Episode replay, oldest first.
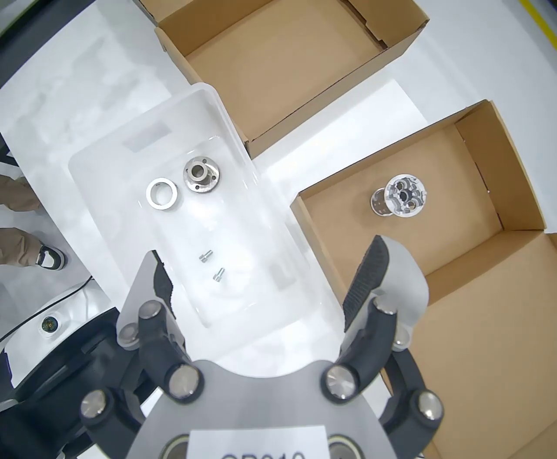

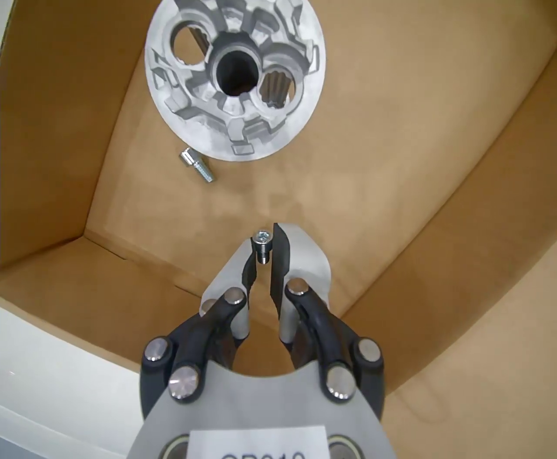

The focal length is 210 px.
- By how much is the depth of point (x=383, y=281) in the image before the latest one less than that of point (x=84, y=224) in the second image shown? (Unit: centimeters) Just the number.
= 6
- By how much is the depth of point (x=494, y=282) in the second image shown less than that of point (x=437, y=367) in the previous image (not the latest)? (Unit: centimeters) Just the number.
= 16
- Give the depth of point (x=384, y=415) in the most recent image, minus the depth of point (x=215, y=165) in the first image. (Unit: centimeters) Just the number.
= -22
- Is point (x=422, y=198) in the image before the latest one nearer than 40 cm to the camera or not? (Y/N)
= Y
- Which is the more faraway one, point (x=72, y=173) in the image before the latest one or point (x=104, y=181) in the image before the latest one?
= point (x=104, y=181) in the image before the latest one
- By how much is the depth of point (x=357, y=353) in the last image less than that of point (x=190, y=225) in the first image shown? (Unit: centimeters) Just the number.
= 27
